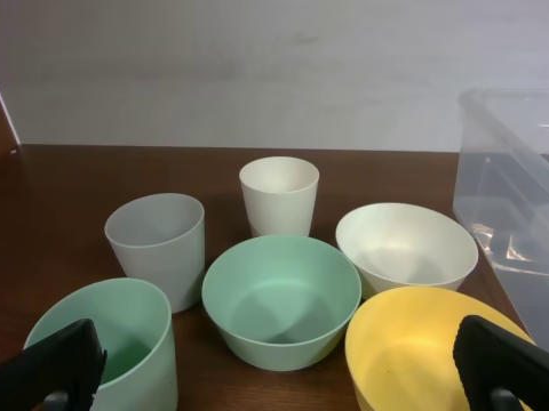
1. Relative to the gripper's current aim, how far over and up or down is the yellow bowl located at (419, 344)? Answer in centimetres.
10.4 to the right, 14.6 down
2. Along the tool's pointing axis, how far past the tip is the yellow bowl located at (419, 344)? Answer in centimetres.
13.6
